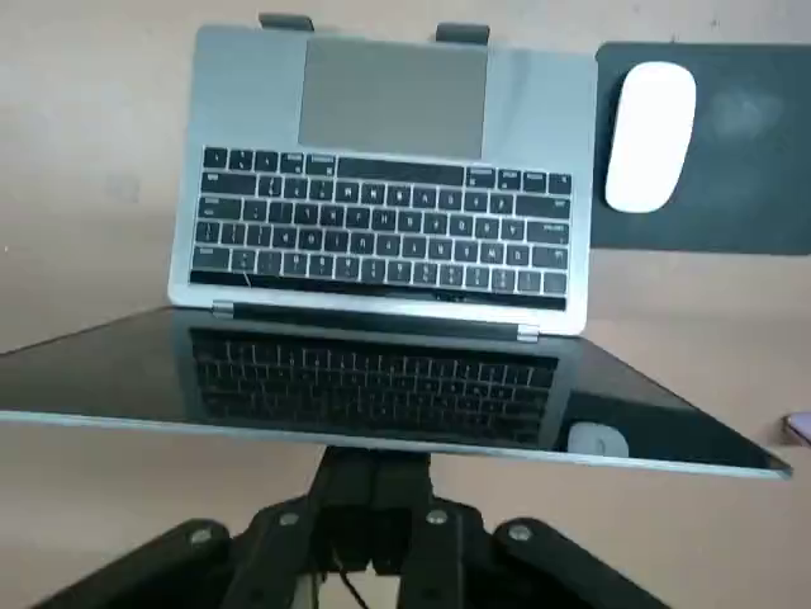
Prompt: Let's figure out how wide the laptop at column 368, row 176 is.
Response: Best guess: 20.2 centimeters.

